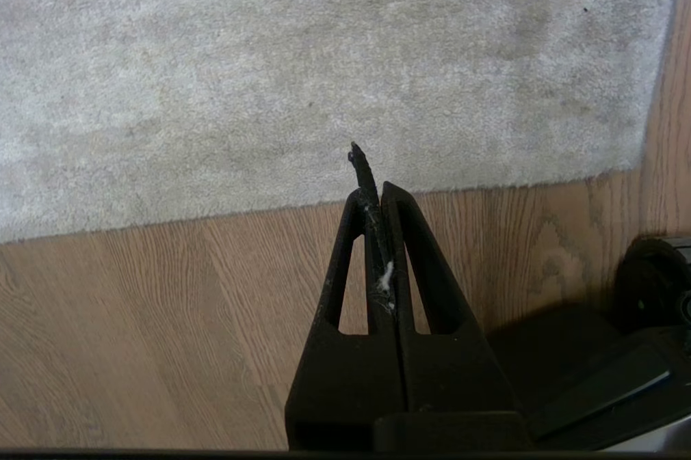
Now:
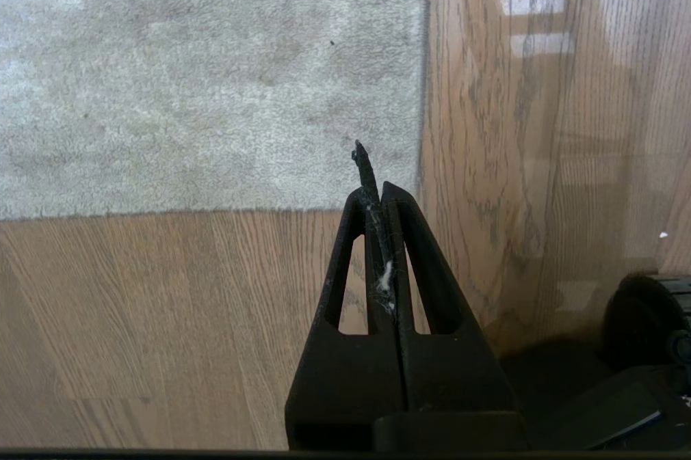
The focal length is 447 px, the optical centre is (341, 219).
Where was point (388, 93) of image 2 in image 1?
[634, 59]
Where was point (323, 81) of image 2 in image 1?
[569, 51]
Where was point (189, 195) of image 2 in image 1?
[407, 178]
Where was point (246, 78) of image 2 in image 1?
[483, 54]
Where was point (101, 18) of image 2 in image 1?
[339, 1]
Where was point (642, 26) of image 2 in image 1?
out of view
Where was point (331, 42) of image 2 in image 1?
[584, 9]
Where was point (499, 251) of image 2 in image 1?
out of view
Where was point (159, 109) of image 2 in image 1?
[387, 92]
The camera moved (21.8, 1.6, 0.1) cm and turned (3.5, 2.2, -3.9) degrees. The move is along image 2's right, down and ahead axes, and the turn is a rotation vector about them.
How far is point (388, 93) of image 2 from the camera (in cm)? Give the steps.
In image 1: (634, 59)
Lens distortion: small
With the camera's turn undone = (634, 59) rotated by (-3.5, -2.2, 3.9) degrees = (614, 111)
Shift in x = 614 − 388 = 226 px
Pixels from centre = 614 − 341 = 273 px
Depth = (focal length × move right − pixels from centre × move ahead) / shift = (447 × 21.8 − 273 × 0.1) / 226 = (9744.6 − 27.3) / 226 = 9717.3 / 226 = 43.0 cm
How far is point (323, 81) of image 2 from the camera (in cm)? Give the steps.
In image 1: (569, 51)
Lens distortion: small
With the camera's turn undone = (569, 51) rotated by (-3.5, -2.2, 3.9) degrees = (553, 99)
Shift in x = 553 − 323 = 230 px
Pixels from centre = 553 − 341 = 212 px
Depth = (focal length × move right − pixels from centre × move ahead) / shift = (447 × 21.8 − 212 × 0.1) / 230 = (9744.6 − 21.2) / 230 = 9723.4 / 230 = 42.3 cm
